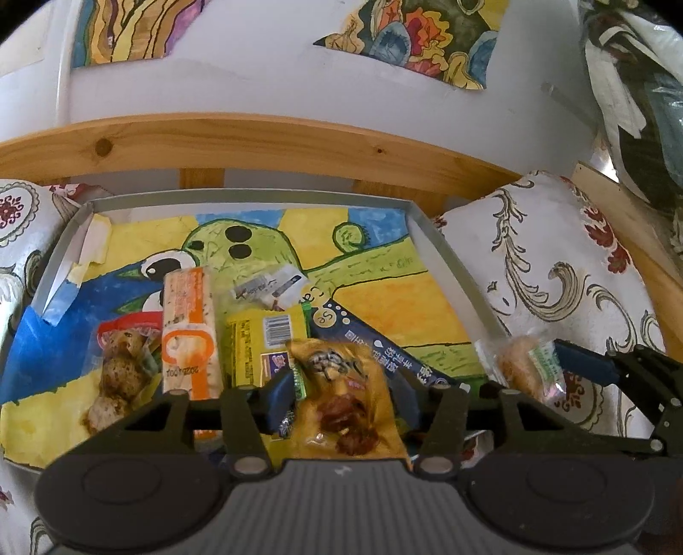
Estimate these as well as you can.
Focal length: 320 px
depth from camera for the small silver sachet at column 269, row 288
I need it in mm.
It's 234 millimeters away.
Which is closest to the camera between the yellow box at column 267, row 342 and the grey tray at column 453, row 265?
The yellow box is closer.
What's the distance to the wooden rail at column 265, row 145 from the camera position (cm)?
That's 27.2 centimeters.
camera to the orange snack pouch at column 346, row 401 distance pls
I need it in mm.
About 131 millimeters.
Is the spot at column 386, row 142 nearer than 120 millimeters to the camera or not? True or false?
False
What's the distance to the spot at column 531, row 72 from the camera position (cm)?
About 33.1 centimeters.
